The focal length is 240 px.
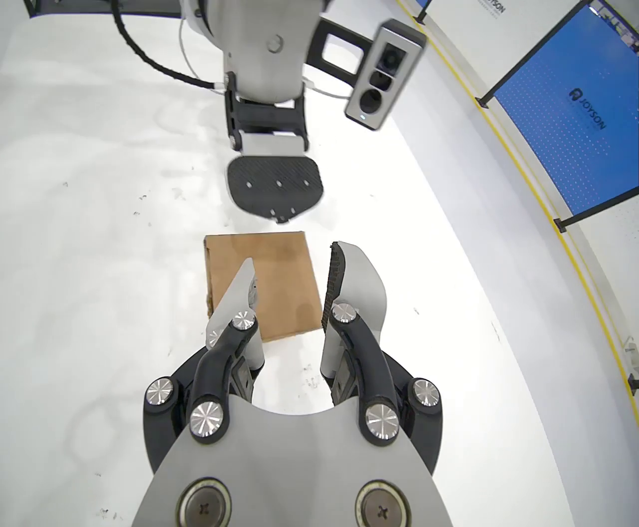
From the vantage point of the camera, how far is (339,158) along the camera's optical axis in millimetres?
373

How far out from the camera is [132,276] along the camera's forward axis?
8.91 inches

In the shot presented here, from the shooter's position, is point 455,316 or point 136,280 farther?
point 455,316

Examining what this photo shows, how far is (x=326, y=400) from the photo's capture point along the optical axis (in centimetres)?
24.0

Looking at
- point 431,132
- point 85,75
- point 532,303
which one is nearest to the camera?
point 85,75

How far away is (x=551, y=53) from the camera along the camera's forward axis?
5.281ft

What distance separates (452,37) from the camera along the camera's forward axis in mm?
2135

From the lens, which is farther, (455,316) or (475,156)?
(475,156)

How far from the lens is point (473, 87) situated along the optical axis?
2144 millimetres

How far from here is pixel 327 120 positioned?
399 mm

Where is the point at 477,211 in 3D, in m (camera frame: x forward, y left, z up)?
(1.541, -1.106, 0.303)

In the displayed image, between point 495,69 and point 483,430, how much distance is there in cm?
288.8

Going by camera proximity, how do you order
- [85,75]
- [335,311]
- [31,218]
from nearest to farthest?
[335,311] → [31,218] → [85,75]

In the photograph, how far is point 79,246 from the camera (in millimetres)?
221

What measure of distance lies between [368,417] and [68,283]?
27.0 centimetres

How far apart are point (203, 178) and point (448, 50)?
3092 millimetres

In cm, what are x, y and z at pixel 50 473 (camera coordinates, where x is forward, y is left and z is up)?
(15.8, 18.7, -15.8)

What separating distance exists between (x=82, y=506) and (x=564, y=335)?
2.227m

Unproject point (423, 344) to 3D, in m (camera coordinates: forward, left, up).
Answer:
(0.300, -0.144, -0.109)

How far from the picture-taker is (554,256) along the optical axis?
5.524ft

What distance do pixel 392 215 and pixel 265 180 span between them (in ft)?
0.879

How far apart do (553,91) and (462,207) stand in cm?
137.0

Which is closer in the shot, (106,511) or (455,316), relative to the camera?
(106,511)
